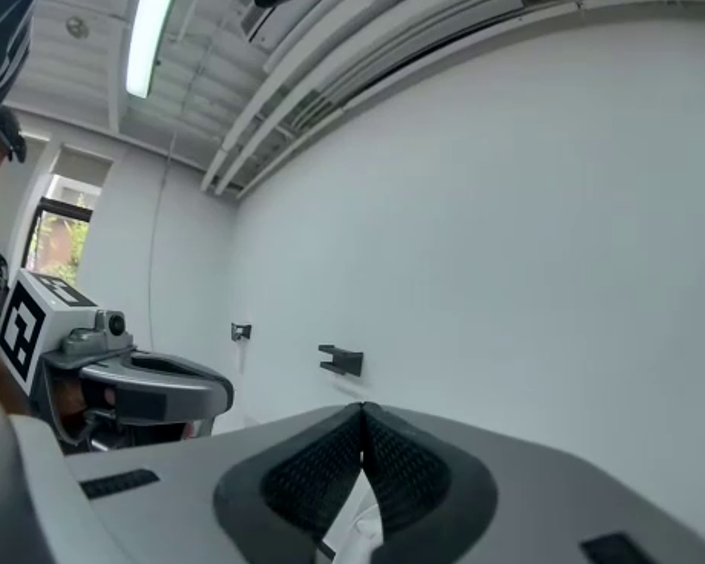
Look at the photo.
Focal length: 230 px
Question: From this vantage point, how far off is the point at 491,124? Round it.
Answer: 26 inches.

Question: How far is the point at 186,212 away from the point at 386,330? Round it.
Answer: 101 inches.

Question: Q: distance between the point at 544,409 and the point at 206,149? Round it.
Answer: 125 inches.

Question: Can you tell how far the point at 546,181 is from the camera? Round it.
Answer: 20 inches.

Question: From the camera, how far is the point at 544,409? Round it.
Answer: 16 inches.

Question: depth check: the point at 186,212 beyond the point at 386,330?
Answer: Yes.

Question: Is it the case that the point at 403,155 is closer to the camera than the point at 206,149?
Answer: Yes.

